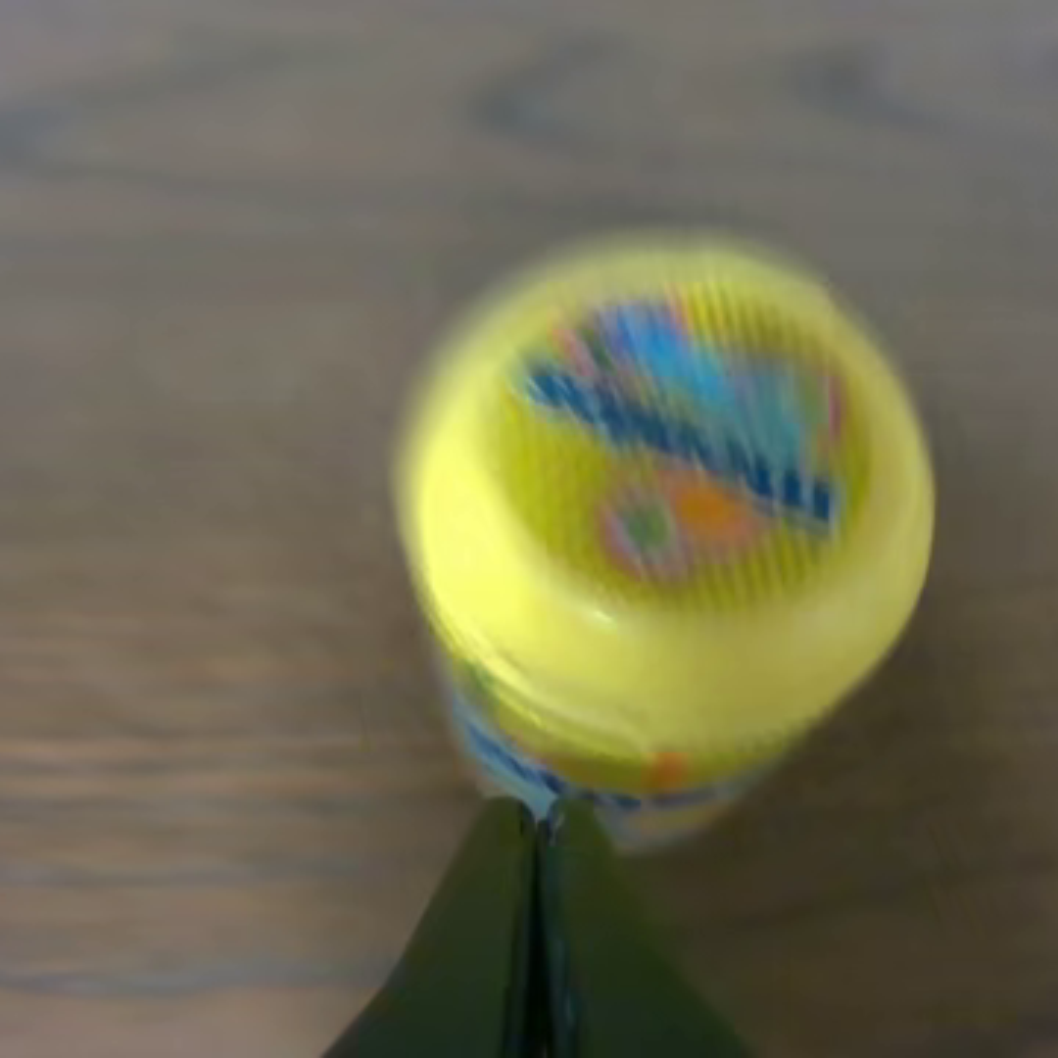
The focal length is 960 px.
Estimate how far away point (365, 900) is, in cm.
16.2
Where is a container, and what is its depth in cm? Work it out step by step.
Pixel: (668, 471)
Endpoints: (420, 596), (926, 465)
Apparent size = sqrt((926 - 420)^2 + (596 - 465)^2) = 523 px
Actual size: about 5.3 cm
Distance from the camera = focal length * actual size / apparent size = 960 * 5.3 / 523 = 9.7 cm
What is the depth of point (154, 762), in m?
0.172
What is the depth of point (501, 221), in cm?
23.9
